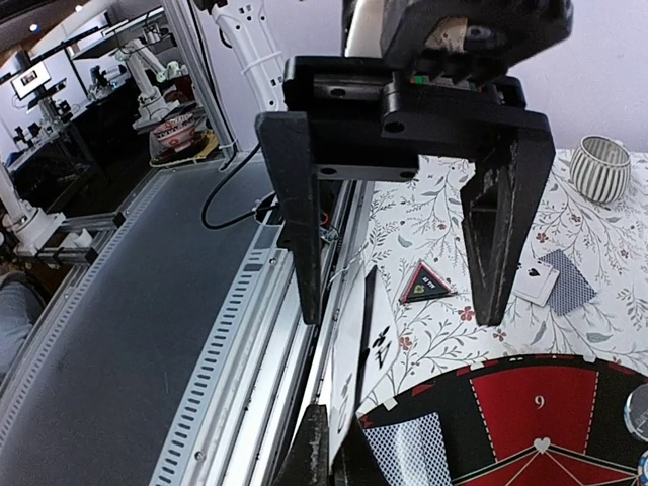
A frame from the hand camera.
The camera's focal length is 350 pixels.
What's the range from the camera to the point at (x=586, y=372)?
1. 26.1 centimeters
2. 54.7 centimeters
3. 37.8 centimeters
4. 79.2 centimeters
1.
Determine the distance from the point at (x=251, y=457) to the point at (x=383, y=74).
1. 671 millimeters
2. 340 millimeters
2.
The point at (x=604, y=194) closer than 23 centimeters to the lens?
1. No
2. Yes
1.
